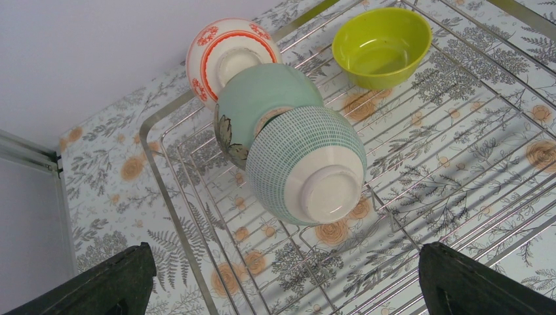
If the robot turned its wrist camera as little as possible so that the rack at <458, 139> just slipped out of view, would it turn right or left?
left
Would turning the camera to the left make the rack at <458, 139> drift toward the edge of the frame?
yes
